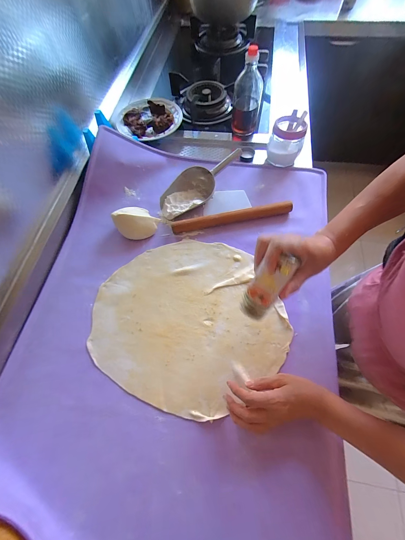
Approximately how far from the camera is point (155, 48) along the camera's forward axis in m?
0.857

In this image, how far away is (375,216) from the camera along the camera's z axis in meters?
0.335

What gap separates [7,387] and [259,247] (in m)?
0.497

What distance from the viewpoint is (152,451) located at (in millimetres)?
359

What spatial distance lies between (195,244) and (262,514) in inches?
18.21

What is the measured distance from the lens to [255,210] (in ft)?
1.711

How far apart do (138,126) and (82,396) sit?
671 millimetres

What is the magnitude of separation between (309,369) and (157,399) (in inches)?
10.59

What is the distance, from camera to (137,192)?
58.6cm

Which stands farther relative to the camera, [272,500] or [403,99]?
[403,99]

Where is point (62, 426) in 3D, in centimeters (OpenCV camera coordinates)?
(-22.9, 25.7, 37.0)

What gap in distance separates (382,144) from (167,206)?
1.993 meters

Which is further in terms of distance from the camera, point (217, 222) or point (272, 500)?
point (217, 222)

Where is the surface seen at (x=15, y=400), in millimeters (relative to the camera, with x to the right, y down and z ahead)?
(-325, 227, 390)

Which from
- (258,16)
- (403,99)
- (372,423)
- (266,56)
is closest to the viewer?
(372,423)

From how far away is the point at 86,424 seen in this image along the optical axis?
0.374 metres

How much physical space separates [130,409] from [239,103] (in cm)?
75.5

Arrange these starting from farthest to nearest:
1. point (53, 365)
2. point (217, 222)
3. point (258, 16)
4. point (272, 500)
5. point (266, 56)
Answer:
point (258, 16) > point (266, 56) > point (217, 222) > point (53, 365) > point (272, 500)

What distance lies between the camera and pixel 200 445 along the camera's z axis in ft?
1.178

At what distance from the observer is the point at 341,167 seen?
157.2 cm

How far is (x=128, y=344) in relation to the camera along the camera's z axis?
42.8 centimetres

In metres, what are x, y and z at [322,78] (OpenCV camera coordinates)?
(0.620, -0.990, 1.166)

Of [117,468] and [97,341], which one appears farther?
[97,341]
